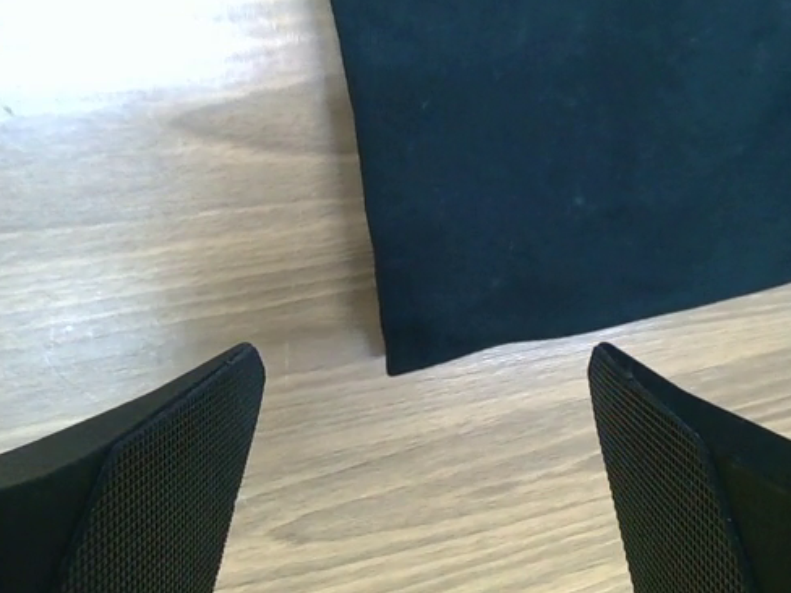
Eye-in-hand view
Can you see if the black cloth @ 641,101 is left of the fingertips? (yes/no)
no

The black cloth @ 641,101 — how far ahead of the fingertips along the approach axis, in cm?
around 10 centimetres

